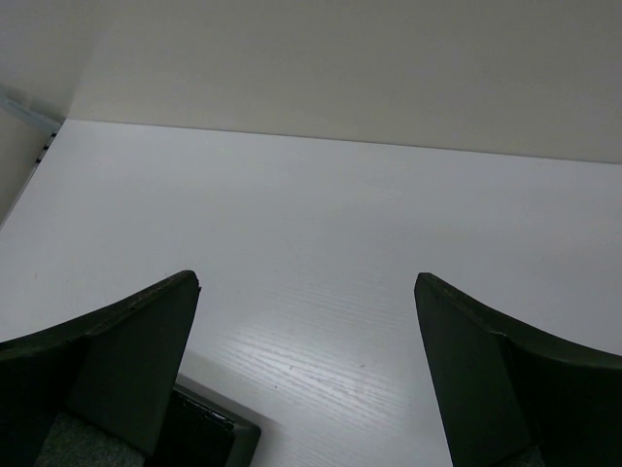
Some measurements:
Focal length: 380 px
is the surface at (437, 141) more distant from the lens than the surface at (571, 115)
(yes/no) yes
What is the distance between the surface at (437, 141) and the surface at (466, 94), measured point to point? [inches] 3.2
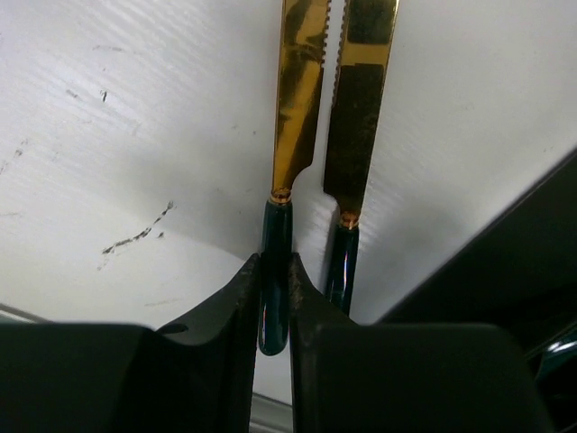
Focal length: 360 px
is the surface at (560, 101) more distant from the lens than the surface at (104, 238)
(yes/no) no
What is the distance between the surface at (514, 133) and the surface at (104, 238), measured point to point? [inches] 6.3
